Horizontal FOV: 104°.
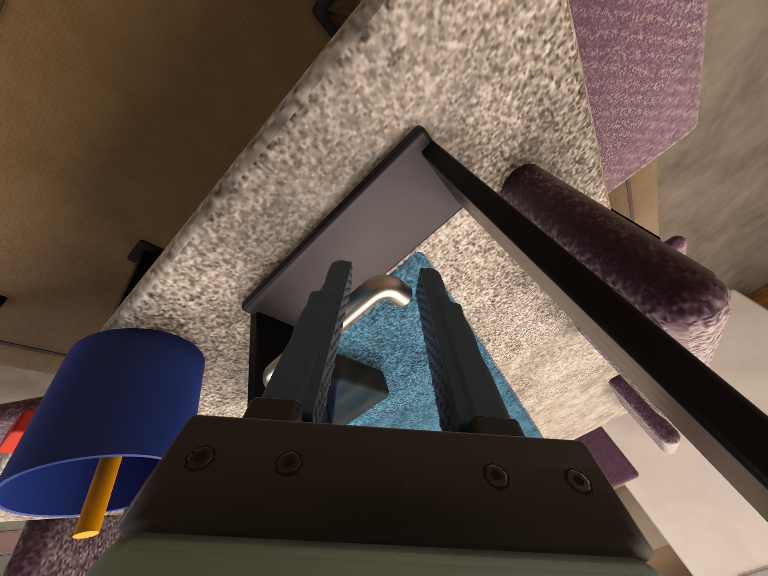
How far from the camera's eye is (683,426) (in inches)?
4.90

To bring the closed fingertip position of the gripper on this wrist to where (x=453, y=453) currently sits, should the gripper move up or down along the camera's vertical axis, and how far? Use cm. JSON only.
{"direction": "down", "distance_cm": 3.7}

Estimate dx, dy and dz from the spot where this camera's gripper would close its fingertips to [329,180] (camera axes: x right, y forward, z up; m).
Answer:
(-0.050, 0.104, 0.092)

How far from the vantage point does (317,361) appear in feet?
0.30

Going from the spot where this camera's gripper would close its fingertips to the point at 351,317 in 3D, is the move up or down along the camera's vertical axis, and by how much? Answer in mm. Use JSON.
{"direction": "down", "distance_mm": 22}

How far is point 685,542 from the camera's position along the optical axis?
2.33 meters

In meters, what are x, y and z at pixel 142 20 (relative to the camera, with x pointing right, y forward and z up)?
(-0.531, 0.659, 0.588)

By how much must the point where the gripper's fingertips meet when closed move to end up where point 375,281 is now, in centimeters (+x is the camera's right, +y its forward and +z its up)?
(-0.5, -1.0, -0.2)

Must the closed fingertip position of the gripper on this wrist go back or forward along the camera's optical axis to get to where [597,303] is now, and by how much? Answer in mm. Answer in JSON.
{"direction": "back", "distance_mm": 41}

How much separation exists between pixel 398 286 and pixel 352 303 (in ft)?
0.09

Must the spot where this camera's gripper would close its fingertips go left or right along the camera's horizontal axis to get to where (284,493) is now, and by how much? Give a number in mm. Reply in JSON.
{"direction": "left", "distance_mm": 16}

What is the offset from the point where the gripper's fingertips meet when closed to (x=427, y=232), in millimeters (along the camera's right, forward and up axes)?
(47, 157, 55)

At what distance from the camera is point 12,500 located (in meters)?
0.25

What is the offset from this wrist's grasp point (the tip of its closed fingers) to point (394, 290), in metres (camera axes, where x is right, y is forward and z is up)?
(0.005, -0.008, -0.007)

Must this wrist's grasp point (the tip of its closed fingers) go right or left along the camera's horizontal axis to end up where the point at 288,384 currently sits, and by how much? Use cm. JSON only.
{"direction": "left", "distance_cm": 2.6}

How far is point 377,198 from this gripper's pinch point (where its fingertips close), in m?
0.14

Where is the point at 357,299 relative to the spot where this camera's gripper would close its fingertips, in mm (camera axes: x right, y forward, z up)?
(-15, -8, -12)

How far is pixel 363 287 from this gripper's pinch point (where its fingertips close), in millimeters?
15
